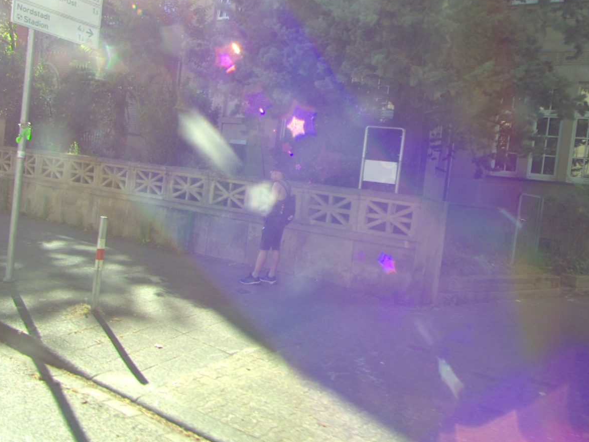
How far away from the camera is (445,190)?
40.3 ft

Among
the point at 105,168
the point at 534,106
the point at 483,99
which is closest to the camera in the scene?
the point at 483,99

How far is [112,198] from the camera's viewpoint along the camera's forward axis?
31.6 feet

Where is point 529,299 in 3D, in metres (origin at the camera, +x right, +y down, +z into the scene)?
(3.85, 1.23, 8.01)

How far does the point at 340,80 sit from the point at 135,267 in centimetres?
390

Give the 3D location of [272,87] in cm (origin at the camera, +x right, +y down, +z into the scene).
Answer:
(-26, -154, 592)

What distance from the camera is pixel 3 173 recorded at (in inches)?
451

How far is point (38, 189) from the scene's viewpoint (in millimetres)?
10722

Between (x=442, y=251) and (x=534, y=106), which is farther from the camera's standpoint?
(x=534, y=106)

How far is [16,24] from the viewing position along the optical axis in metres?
5.41

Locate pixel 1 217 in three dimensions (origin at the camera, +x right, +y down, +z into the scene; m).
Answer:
(-6.04, -0.07, 10.60)

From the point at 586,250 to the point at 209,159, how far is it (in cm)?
833

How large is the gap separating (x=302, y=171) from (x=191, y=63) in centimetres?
372

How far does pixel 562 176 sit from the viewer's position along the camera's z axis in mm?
11015

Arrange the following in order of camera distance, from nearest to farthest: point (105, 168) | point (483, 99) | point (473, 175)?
1. point (483, 99)
2. point (105, 168)
3. point (473, 175)

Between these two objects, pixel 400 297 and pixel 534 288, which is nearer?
pixel 400 297

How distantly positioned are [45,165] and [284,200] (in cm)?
658

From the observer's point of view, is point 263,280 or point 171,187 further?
point 171,187

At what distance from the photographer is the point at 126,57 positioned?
1035 cm

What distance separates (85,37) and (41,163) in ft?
18.4

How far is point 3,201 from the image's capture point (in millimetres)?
11286

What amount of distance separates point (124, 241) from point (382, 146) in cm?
513

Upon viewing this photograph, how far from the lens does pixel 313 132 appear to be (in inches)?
419
